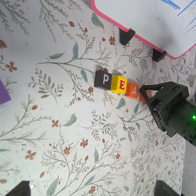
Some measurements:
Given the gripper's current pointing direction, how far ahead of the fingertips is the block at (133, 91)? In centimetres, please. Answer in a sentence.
In the gripper's forward direction, the gap from the tips to the block at (133, 91) measures 22.8 cm.
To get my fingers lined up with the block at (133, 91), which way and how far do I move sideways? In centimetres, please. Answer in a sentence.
The sideways correction needed to align the end effector with the block at (133, 91) is 8.7 cm right.
